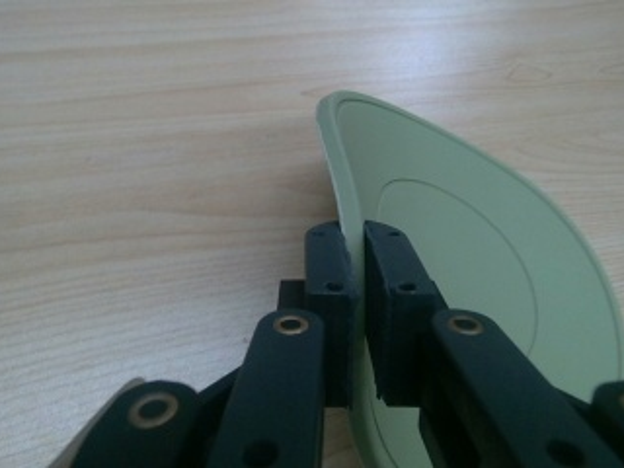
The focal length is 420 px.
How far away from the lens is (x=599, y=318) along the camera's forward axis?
0.172m

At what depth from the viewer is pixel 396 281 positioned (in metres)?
0.082

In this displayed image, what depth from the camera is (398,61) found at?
0.795 ft

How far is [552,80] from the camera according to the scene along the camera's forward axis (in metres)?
0.254

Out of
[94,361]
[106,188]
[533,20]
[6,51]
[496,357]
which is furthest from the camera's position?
[533,20]

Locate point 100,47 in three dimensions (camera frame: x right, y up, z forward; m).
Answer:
(-0.109, 0.096, 0.215)

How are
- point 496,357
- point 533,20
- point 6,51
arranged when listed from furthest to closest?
point 533,20 → point 6,51 → point 496,357

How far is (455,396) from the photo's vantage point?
64 millimetres

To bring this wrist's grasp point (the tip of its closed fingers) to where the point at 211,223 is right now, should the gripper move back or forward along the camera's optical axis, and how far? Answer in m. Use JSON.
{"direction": "forward", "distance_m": 0.063}

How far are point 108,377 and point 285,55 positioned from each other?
0.180 meters

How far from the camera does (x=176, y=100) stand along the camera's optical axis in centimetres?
20.5

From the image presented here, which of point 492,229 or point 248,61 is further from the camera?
point 248,61

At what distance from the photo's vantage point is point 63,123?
19.0cm

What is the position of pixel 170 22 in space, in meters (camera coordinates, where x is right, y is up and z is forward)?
(-0.078, 0.117, 0.232)

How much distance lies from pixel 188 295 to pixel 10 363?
6.1cm

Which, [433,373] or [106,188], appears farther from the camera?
[106,188]

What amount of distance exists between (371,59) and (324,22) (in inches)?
1.52

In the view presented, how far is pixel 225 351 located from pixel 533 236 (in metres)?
0.138

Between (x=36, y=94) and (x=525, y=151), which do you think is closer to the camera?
(x=36, y=94)

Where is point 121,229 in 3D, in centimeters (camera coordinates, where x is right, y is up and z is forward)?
(-7.6, 0.2, 16.9)

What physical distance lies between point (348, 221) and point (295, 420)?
65mm

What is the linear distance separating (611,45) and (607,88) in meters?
0.047

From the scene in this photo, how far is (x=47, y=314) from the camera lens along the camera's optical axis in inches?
5.89

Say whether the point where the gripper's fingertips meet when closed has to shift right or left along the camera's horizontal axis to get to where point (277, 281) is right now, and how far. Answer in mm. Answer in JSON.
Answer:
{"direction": "left", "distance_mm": 22}

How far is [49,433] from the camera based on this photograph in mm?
133

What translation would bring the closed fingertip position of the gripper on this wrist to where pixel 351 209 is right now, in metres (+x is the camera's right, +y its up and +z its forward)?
(0.002, 0.014, 0.001)

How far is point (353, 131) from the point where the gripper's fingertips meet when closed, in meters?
0.083
